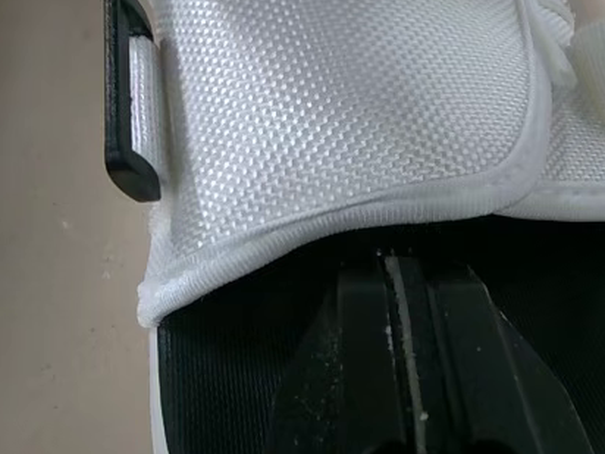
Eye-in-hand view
Compute the depth of the black footbed at (228, 445) in camera coordinates. Answer in meters. -> About 0.087 m.
Give an estimate of the distance between the black footbed at (228, 445) and the point at (197, 15). Answer in meters. -> About 0.068 m.
How far is the point at (182, 288) from where the picture was taken? Answer in meters. -> About 0.088 m.
how far between the point at (269, 372) and the point at (231, 266)
Answer in meters. -> About 0.018 m.
Estimate the camera's range to the point at (197, 15). Answer in meters. -> About 0.095 m.
How far does the point at (231, 266) lie from the point of view of this shot? Answer in meters. -> About 0.084 m.
From where this photo was taken, how far away is the point at (163, 13)? Answer in meters. -> About 0.101 m.
Does the point at (602, 425) lie beyond 0.2 m of the camera? -> No.
